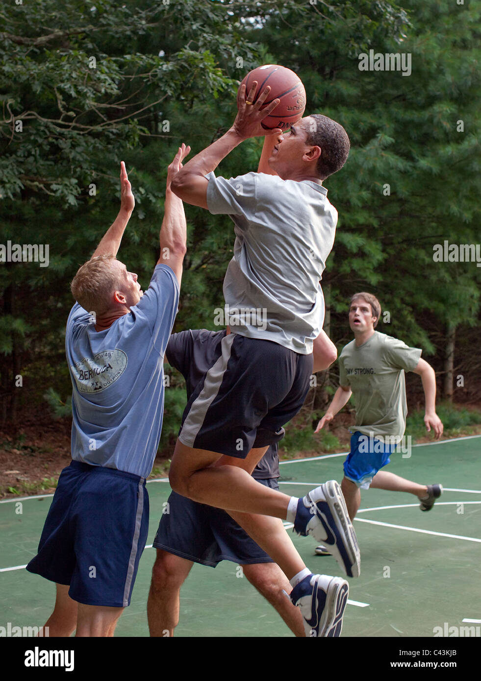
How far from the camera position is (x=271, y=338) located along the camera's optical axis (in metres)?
2.98

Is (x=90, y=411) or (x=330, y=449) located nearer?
(x=90, y=411)

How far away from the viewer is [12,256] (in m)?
9.32

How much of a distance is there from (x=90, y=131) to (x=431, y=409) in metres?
5.09

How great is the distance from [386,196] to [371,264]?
1.34 metres

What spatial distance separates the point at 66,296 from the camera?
995cm

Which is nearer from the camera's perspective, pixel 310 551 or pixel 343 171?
pixel 310 551

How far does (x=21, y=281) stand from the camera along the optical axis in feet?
31.8

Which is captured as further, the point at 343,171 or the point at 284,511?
the point at 343,171

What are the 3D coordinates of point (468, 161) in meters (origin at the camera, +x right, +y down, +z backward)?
(3.49, -2.74, -11.36)

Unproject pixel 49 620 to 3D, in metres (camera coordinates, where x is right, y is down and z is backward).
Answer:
(-0.75, 1.10, -2.90)

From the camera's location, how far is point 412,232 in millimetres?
12266

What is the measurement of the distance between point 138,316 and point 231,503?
33.7 inches

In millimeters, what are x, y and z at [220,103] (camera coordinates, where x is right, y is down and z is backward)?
(-258, -3124, -9750)

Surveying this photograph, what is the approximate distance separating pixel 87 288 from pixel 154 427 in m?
0.58

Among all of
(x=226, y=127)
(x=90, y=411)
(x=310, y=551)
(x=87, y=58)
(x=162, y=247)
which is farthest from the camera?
(x=226, y=127)

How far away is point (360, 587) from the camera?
15.7ft

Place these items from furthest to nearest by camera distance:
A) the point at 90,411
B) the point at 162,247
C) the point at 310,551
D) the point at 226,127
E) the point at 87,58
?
the point at 226,127 > the point at 87,58 > the point at 310,551 > the point at 162,247 > the point at 90,411

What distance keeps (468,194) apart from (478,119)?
4.01 feet

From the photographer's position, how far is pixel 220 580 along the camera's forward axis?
5020 millimetres

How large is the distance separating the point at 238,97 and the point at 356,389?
3.30 meters

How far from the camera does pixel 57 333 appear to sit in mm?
10039

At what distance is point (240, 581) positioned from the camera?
16.5ft
